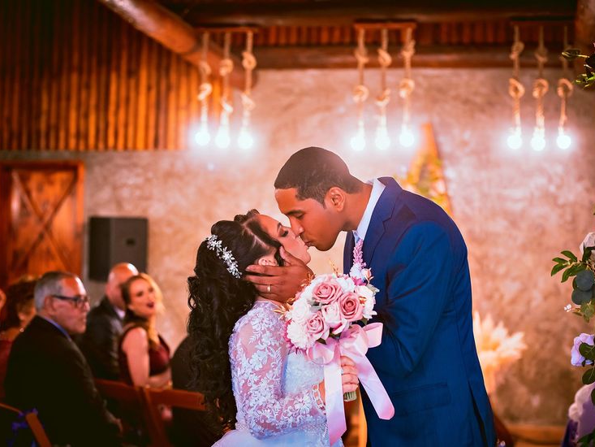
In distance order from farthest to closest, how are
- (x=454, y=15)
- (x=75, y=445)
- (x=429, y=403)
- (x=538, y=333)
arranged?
(x=538, y=333)
(x=454, y=15)
(x=75, y=445)
(x=429, y=403)

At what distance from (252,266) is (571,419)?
2174 mm

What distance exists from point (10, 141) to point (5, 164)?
0.93 feet

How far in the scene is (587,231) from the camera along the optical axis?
704cm

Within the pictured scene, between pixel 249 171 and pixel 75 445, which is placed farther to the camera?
pixel 249 171

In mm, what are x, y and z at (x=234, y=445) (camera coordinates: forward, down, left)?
(2724, 804, 229)

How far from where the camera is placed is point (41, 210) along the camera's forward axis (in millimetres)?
8261

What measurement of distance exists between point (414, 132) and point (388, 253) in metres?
4.99

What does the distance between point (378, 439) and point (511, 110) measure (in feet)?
17.5

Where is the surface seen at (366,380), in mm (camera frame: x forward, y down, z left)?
(2338, 488, -214)

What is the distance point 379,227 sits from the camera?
2567 mm

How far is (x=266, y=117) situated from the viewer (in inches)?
300

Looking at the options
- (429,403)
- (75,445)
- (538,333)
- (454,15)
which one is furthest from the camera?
(538,333)

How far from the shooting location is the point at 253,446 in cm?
271

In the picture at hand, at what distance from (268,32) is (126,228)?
8.06ft

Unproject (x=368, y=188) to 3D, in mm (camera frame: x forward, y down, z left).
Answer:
(2711, -127, -255)

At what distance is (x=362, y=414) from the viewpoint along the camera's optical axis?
493 centimetres

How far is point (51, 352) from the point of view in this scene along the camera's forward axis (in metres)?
4.18

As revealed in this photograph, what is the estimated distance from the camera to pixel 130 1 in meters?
5.17

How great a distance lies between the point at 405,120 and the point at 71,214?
386 cm

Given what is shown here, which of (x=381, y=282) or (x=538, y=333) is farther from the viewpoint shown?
(x=538, y=333)

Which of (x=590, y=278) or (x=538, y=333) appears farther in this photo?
(x=538, y=333)

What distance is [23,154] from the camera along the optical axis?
8.25 m
